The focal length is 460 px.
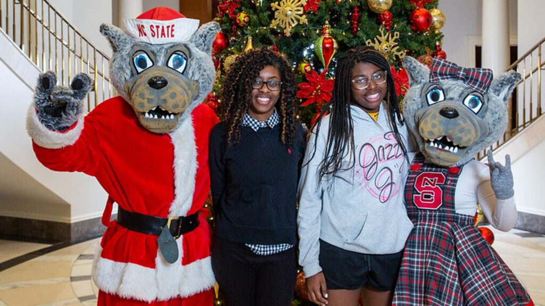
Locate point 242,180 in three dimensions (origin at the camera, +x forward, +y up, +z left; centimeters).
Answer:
(166, -10, 11)

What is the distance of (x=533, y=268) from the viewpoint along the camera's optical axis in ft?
12.7

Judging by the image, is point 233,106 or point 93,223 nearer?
point 233,106

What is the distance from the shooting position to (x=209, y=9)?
7.48 m

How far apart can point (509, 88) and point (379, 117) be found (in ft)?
1.52

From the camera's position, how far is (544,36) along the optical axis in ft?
20.6

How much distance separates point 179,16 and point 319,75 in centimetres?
85

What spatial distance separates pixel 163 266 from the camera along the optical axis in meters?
1.65

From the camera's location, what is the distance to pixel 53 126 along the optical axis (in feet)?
4.86

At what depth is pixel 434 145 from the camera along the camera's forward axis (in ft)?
5.29

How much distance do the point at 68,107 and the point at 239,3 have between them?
153cm

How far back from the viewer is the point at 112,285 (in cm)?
164

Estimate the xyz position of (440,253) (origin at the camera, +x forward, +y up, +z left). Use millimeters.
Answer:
(1583, -343, -576)

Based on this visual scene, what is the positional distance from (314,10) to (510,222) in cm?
149

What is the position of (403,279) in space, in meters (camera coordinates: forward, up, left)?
(1.59, -0.44, -0.45)

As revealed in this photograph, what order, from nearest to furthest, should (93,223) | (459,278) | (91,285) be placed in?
(459,278)
(91,285)
(93,223)

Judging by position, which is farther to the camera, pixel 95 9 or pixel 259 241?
pixel 95 9

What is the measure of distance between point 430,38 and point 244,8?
3.62ft

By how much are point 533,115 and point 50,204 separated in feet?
21.0

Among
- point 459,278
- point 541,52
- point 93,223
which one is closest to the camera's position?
point 459,278

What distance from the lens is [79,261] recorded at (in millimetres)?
4000

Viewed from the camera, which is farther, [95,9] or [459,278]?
[95,9]

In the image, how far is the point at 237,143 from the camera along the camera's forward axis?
5.54 ft
